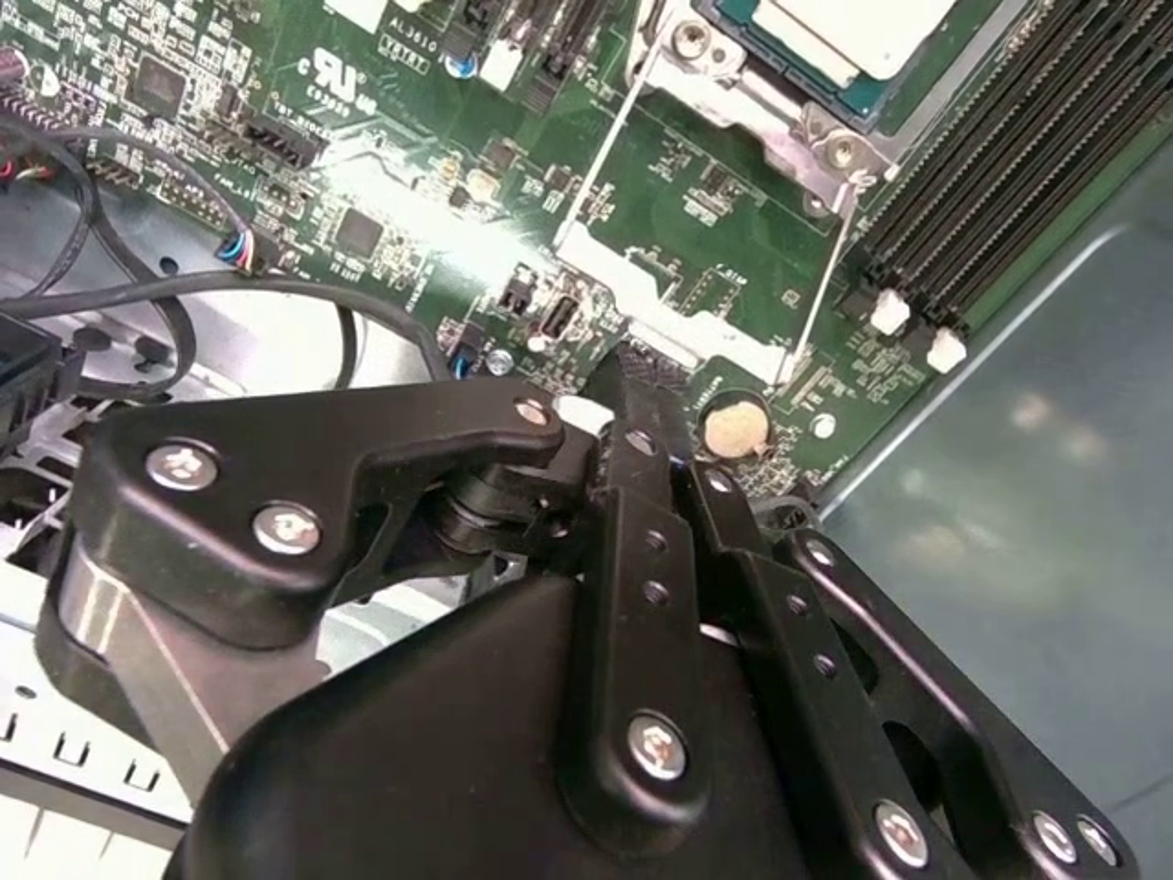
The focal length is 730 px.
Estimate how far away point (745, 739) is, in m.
0.078
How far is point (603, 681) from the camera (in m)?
0.066
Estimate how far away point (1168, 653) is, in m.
0.126
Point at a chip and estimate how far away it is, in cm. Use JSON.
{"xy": [160, 87], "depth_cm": 18.1}
